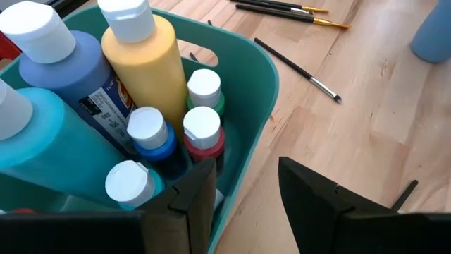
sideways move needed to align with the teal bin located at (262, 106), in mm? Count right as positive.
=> 18
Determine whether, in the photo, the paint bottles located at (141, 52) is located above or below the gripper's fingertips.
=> above
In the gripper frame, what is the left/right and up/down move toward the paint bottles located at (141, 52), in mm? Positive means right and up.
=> -65, 52
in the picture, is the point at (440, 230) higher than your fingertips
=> no
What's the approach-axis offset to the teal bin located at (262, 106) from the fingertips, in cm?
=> 8.6
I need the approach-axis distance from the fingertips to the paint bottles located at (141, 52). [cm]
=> 5.5
